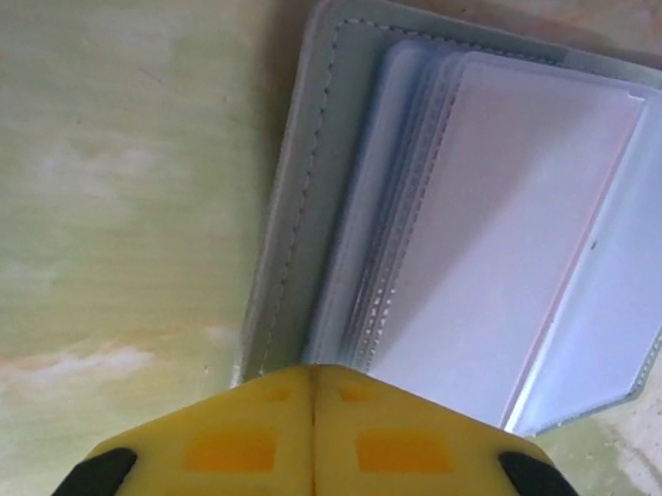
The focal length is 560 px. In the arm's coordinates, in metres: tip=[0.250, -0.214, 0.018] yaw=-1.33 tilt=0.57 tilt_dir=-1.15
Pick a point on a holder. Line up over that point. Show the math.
Holder: pixel (523, 198)
Going straight down, the gripper lands at: (314, 359)
Offset right in the image ≈ 0.042 m
Offset up in the image ≈ 0.022 m
Image right, in the arm's axes = (cos(yaw), sin(yaw)) = (cos(-1.33), sin(-1.33)) = (0.238, -0.971)
Image up, in the arm's axes = (-sin(yaw), cos(yaw)) = (0.971, 0.238)
Move = offset right * image right + offset up * image up = 0.042 * (0.238, -0.971) + 0.022 * (0.971, 0.238) = (0.031, -0.036) m
Target = tip + move = (0.250, -0.214) + (0.031, -0.036) = (0.281, -0.250) m
Length of the move = sqrt(0.031^2 + (-0.036)^2) = 0.048 m
Lined up to begin with (within 0.02 m)? 0.048 >= 0.02, so no
